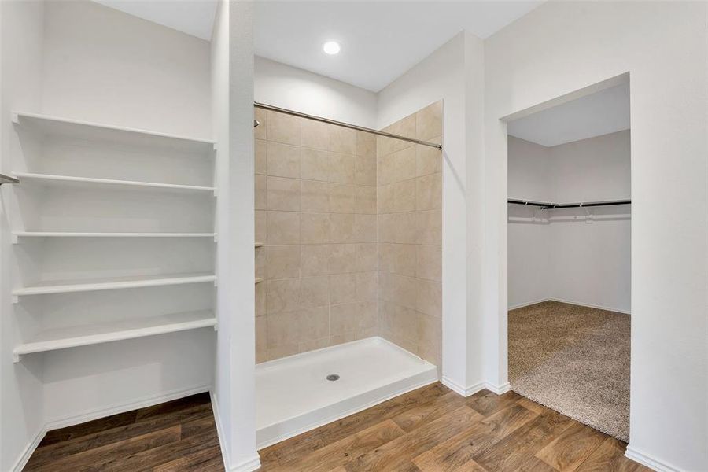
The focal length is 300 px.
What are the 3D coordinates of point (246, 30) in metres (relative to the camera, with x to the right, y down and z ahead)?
(-0.53, -1.01, 1.48)

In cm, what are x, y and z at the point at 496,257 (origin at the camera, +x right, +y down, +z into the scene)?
(105, 16, 223)

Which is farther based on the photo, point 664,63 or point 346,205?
point 346,205

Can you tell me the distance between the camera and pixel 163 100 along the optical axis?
83.0 inches

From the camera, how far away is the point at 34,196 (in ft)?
5.56

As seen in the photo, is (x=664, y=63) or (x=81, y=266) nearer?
(x=664, y=63)

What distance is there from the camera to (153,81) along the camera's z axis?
6.82 feet

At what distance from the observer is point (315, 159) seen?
2730 millimetres

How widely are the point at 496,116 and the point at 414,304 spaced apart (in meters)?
1.63

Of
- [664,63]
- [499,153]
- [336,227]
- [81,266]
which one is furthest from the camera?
[336,227]

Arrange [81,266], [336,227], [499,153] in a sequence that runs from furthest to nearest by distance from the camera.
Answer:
[336,227] > [499,153] > [81,266]

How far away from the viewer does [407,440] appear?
171 cm

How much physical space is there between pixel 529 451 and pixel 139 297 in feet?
8.26

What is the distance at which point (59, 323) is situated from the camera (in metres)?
1.82

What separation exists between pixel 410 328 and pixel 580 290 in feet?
11.4

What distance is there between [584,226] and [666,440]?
3.84 meters

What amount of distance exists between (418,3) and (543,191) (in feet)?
12.7

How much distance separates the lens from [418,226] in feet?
8.54

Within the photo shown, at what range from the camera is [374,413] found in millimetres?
1971

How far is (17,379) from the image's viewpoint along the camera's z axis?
60.1 inches

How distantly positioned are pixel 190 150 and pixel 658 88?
8.83ft

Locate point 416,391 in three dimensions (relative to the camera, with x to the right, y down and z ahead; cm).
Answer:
(46, 115, 225)

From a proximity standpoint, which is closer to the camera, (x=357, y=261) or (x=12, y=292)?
(x=12, y=292)
